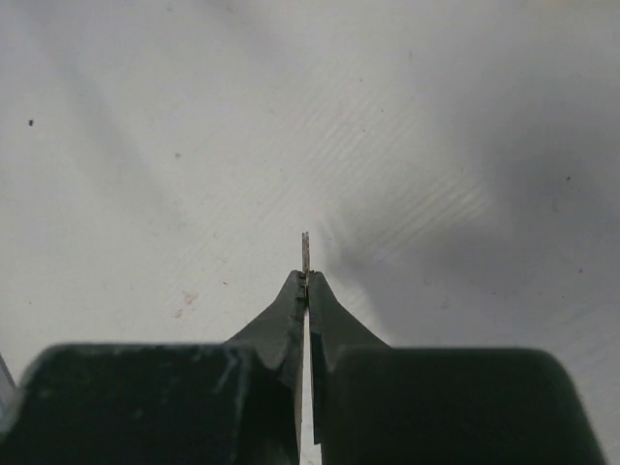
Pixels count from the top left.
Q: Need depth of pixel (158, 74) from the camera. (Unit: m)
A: 0.214 m
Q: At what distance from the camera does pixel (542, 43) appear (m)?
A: 0.134 m
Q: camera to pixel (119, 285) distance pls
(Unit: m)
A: 0.241 m
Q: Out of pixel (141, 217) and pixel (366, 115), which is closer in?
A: Pixel (366, 115)
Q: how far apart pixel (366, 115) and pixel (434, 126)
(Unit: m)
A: 0.029 m
